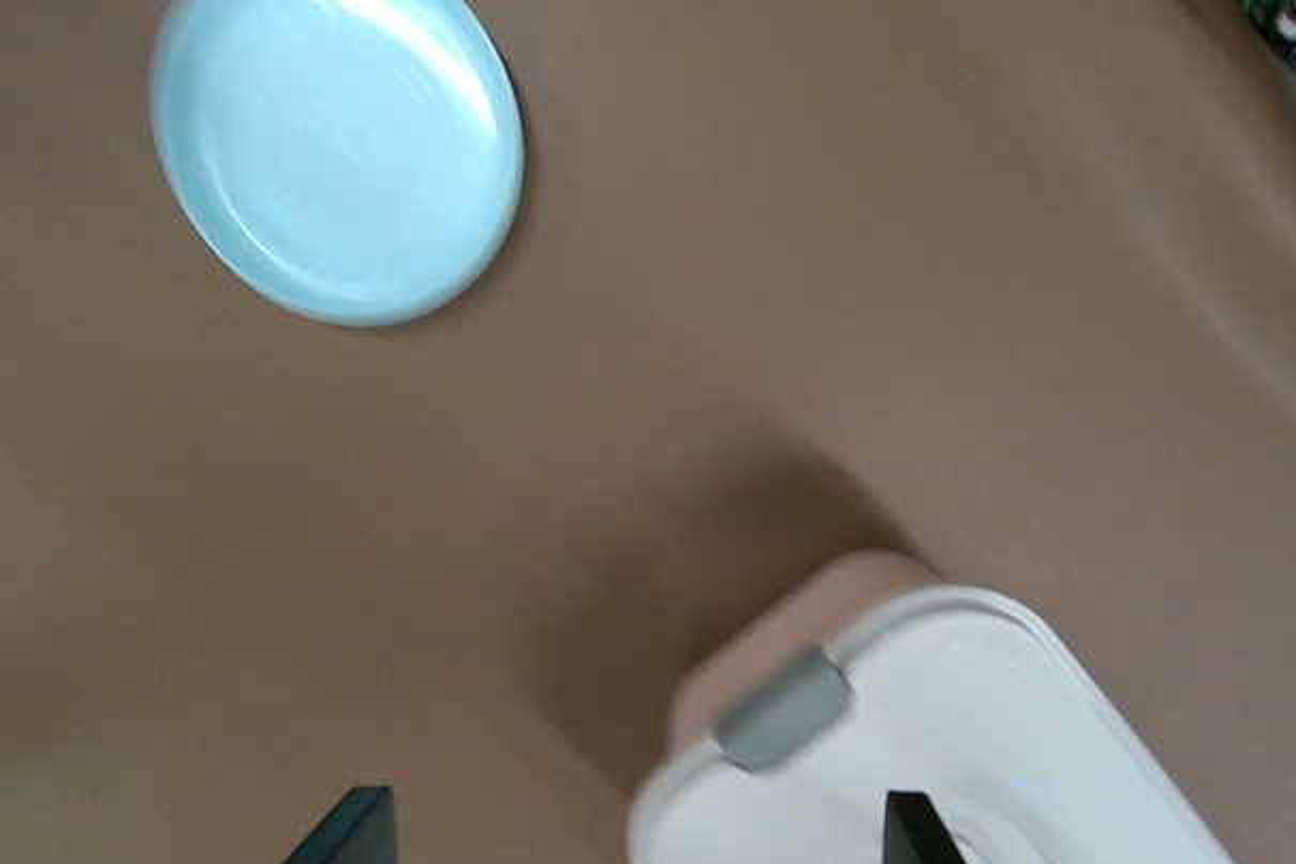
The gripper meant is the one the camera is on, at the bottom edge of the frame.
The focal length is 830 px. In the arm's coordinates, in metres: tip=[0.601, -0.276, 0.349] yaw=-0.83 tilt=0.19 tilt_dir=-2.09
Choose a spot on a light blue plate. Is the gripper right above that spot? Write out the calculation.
Light blue plate: pixel (338, 137)
Where the gripper would land: (639, 471)
Gap right in the picture: about -0.155 m
Gap up in the picture: about 0.188 m
Picture right, in the arm's axes = (cos(yaw), sin(yaw)) = (cos(-0.83), sin(-0.83)) = (0.675, -0.738)
Picture up, in the arm's axes = (-sin(yaw), cos(yaw)) = (0.738, 0.675)
Move = gap right * picture right + gap up * picture up = -0.155 * (0.675, -0.738) + 0.188 * (0.738, 0.675) = (0.034, 0.241) m
Target = tip + move = (0.601, -0.276) + (0.034, 0.241) = (0.635, -0.035) m
Length of the move = sqrt(0.034^2 + 0.241^2) = 0.243 m
Lined up (within 0.02 m)? 0.243 >= 0.02, so no
